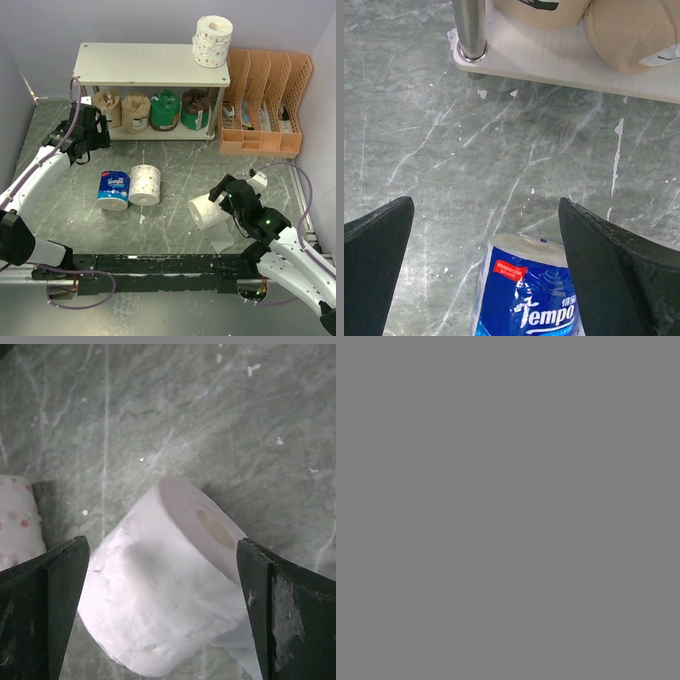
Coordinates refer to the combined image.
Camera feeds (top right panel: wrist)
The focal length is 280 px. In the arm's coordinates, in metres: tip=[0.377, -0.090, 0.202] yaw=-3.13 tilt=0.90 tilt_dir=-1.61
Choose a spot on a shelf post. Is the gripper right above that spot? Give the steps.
Shelf post: at (471, 28)
Where the gripper would land: (489, 188)
Error right in the image ≈ -0.017 m
Error up in the image ≈ 0.132 m
Image right, in the arm's axes = (cos(yaw), sin(yaw)) = (cos(-3.13), sin(-3.13)) = (-1.000, -0.012)
Image up, in the arm's axes = (-sin(yaw), cos(yaw)) = (0.012, -1.000)
Move = error right × image right + error up × image up = -0.017 × (-1.000, -0.012) + 0.132 × (0.012, -1.000) = (0.019, -0.132) m
New position = tip + move = (0.377, -0.090) + (0.019, -0.132) = (0.396, -0.222) m
Length of the move = √(0.019² + (-0.132)²) = 0.133 m
Lined up (within 0.02 m)? 0.133 ≥ 0.02, so no
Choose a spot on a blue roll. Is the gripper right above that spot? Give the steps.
Blue roll: at (531, 295)
Where the gripper would land: (489, 188)
Error right in the image ≈ 0.035 m
Error up in the image ≈ -0.088 m
Image right, in the arm's axes = (cos(yaw), sin(yaw)) = (cos(-3.13), sin(-3.13)) = (-1.000, -0.012)
Image up, in the arm's axes = (-sin(yaw), cos(yaw)) = (0.012, -1.000)
Move = error right × image right + error up × image up = 0.035 × (-1.000, -0.012) + (-0.088) × (0.012, -1.000) = (-0.036, 0.088) m
New position = tip + move = (0.377, -0.090) + (-0.036, 0.088) = (0.341, -0.002) m
Length of the move = √((-0.036)² + 0.088²) = 0.095 m
Lined up (within 0.02 m)? 0.095 ≥ 0.02, so no
